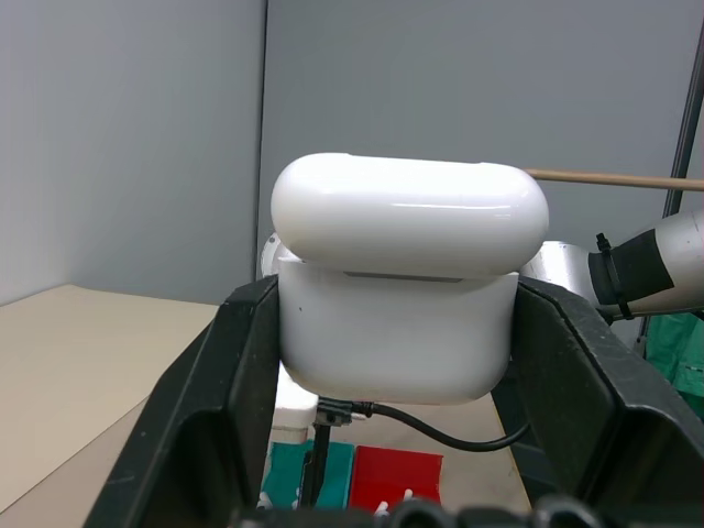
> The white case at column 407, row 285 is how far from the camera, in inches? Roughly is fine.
3in, roughly.
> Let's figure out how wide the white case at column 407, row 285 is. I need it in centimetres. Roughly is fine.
I'd put it at 5cm.
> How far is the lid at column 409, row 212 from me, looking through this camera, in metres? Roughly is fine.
I'd estimate 0.07m.
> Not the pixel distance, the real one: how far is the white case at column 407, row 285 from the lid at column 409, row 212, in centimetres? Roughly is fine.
Close to 2cm.
